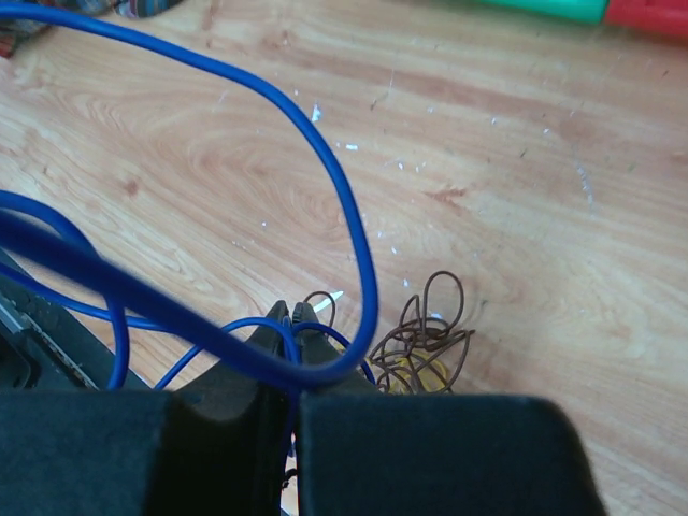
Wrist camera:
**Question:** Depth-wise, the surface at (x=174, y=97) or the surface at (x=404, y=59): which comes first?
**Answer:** The surface at (x=404, y=59) is closer.

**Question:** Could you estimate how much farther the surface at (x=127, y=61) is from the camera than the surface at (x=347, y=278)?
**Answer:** Something like 14.7 cm.

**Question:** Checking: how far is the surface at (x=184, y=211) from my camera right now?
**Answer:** Its depth is about 34.9 cm.

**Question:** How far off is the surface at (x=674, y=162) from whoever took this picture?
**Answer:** Roughly 23.6 cm from the viewpoint.

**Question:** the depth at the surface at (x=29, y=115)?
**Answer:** The surface at (x=29, y=115) sits about 47.3 cm away.

